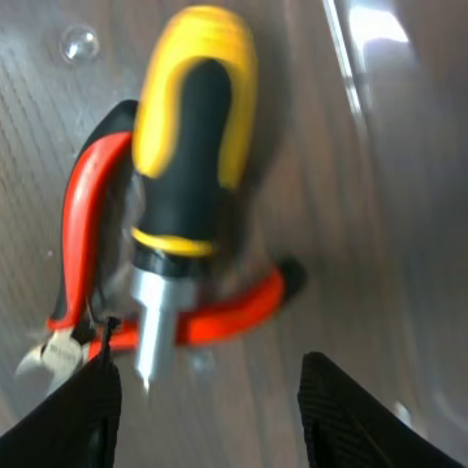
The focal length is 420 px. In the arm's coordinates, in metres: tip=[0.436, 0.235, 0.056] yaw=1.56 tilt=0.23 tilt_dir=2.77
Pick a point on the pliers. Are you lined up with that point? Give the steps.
Pliers: pixel (225, 319)
Spot straight below the gripper: (195, 299)
Offset right in the image: about 0.010 m
Offset up in the image: about -0.006 m
Image right, in the arm's axes = (cos(yaw), sin(yaw)) = (cos(1.56), sin(1.56)) = (0.011, 1.000)
Image up, in the arm's axes = (-sin(yaw), cos(yaw)) = (-1.000, 0.011)
Move = offset right * image right + offset up * image up = 0.010 * (0.011, 1.000) + (-0.006) * (-1.000, 0.011) = (0.006, 0.010) m
New position = tip + move = (0.436, 0.235) + (0.006, 0.010) = (0.442, 0.245) m
Length of the move = sqrt(0.006^2 + 0.010^2) = 0.012 m
Lined up (within 0.02 m)? 0.012 < 0.02, so yes
